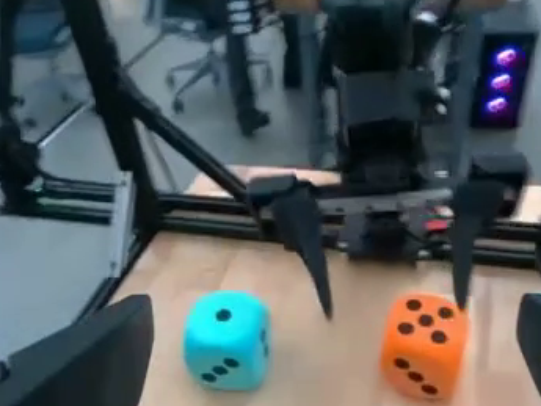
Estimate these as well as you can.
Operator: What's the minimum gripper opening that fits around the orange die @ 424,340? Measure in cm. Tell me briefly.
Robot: Something like 7.6 cm.
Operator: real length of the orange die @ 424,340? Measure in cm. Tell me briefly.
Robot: It's about 11.0 cm long.
